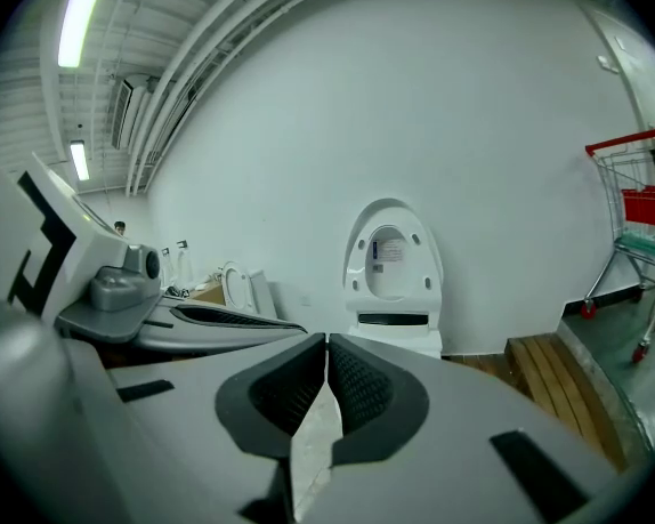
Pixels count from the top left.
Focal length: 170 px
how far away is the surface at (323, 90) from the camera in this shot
735 millimeters
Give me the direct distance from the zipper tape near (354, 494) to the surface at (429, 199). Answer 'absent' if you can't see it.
absent
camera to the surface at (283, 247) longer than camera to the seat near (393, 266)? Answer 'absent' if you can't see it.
yes
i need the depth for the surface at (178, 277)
1732 millimeters
